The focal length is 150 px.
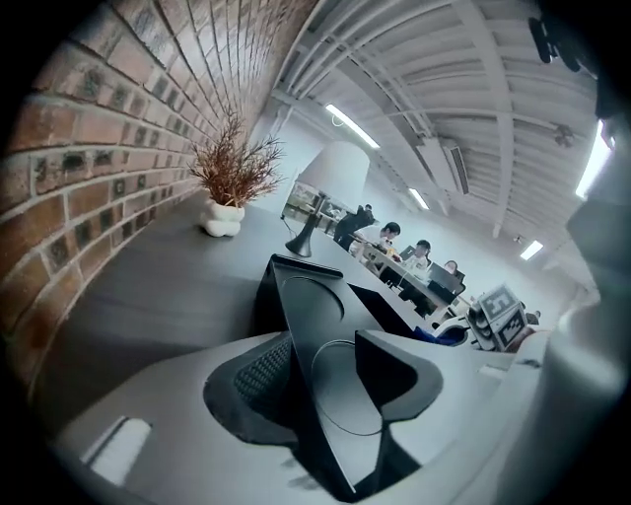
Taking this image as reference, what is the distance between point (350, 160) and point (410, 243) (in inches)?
175.16

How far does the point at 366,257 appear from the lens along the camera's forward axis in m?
1.975

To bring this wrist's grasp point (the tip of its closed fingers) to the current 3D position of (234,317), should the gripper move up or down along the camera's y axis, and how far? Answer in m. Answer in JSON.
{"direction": "down", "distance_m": 0.033}

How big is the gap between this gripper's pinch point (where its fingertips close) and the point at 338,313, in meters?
0.062

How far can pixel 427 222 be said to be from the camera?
12.313 feet

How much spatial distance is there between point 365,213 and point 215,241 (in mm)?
2189

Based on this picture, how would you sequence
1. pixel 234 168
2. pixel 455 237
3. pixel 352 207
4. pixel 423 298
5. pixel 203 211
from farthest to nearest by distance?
pixel 455 237 → pixel 423 298 → pixel 352 207 → pixel 203 211 → pixel 234 168

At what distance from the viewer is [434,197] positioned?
316.8 cm

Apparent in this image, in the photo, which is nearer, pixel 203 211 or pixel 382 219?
pixel 203 211

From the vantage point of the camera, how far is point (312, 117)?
2291 millimetres

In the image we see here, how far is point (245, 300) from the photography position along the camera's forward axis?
0.213 m

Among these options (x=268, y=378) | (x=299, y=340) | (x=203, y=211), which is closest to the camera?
(x=268, y=378)

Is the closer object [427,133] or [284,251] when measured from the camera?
[284,251]

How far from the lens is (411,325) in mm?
389

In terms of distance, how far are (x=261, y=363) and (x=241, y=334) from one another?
118 mm

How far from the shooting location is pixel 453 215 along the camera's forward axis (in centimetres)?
327.9

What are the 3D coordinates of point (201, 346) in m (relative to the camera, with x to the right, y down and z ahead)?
(-0.126, 0.100, 0.120)

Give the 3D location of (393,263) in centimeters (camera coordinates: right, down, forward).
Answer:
(78.9, 10.7, 146.7)

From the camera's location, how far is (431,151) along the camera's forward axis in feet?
5.991

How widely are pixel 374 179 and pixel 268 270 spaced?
436.2 cm

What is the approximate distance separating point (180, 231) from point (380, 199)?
4547mm

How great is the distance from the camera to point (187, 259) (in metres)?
0.213

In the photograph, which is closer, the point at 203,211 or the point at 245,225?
the point at 203,211

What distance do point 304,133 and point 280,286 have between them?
381.9 cm

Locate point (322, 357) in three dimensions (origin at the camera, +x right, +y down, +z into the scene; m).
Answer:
(0.003, 0.085, 0.108)

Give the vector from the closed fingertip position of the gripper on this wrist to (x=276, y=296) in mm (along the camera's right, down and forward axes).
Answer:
(-52, -9, 37)

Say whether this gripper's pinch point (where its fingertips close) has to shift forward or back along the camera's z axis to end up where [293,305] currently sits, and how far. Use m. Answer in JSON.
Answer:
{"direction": "forward", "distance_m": 0.031}
